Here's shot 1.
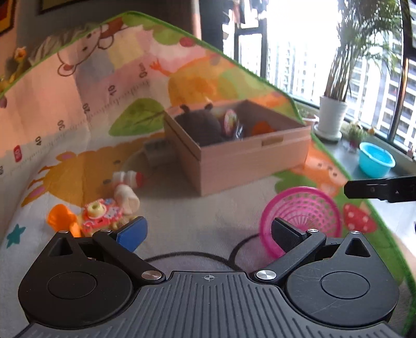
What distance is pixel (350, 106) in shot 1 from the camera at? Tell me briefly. Pixel (350, 106) in shot 1 sits about 1668 millimeters away.
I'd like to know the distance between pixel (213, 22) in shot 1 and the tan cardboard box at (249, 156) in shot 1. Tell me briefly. Somewhere around 1101 millimeters.
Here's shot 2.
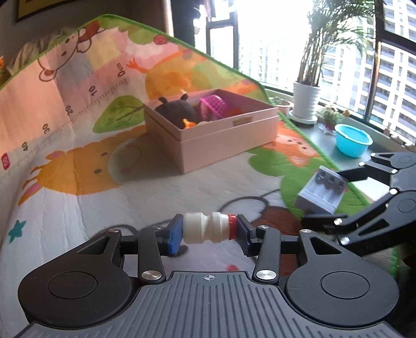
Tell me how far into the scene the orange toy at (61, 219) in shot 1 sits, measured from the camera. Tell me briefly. That's 162 millimeters.
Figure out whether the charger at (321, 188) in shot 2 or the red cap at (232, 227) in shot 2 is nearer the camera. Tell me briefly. The red cap, it seems.
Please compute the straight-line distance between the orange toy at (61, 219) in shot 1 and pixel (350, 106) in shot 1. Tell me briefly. ~2453 millimeters
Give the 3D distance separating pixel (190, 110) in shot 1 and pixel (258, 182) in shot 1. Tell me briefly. ~171 millimeters
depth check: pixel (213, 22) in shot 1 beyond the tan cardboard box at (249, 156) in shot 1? Yes.
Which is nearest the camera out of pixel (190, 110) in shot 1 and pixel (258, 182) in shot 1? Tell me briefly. Pixel (258, 182) in shot 1, it seems.
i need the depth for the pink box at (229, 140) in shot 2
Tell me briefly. About 289 millimeters from the camera.
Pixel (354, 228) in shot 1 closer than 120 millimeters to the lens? No.
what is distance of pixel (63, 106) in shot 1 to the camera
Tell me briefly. The depth is 445 millimeters.
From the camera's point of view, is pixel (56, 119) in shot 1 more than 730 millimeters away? No.
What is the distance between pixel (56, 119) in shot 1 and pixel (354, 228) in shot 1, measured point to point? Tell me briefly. approx 735 millimeters
